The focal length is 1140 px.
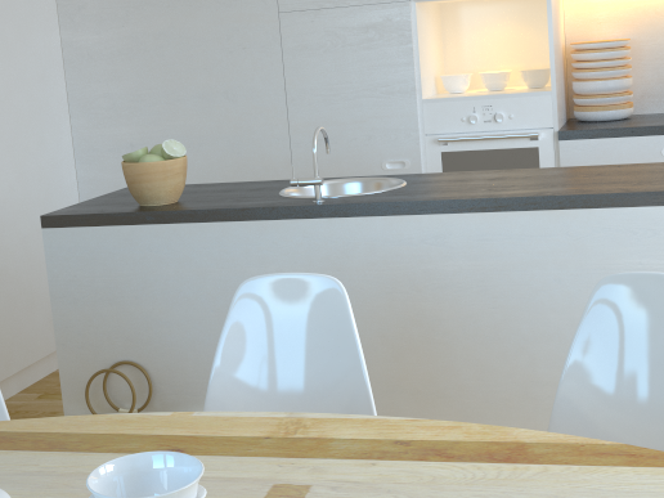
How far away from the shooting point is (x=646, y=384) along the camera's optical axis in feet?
7.57

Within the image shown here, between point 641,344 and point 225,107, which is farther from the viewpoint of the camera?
point 225,107

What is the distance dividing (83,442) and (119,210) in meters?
1.49

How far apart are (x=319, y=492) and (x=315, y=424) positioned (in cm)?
32

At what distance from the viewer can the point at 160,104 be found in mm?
5303

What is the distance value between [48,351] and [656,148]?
2.84m

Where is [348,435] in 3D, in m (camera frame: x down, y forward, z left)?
(0.33, 2.03, -0.03)

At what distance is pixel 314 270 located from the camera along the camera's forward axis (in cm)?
332

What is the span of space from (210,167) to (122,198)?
153cm

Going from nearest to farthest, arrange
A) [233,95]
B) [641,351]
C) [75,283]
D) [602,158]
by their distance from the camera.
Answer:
[641,351] < [75,283] < [602,158] < [233,95]

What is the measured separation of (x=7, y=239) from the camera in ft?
16.1

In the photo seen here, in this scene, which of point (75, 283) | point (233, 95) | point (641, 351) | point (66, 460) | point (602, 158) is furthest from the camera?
point (233, 95)

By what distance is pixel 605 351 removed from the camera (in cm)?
235

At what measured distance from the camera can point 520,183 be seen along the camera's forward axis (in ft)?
11.0

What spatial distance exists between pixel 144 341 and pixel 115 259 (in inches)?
10.6

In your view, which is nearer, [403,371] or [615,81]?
[403,371]

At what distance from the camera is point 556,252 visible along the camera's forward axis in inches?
123

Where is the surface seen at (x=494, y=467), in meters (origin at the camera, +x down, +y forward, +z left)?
(0.35, 1.83, -0.26)

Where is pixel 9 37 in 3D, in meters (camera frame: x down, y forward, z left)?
(-0.92, 4.96, 1.41)

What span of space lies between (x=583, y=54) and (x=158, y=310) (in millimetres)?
2494

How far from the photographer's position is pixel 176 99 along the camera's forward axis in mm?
5273

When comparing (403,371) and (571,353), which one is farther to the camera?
(403,371)

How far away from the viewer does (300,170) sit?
17.0ft
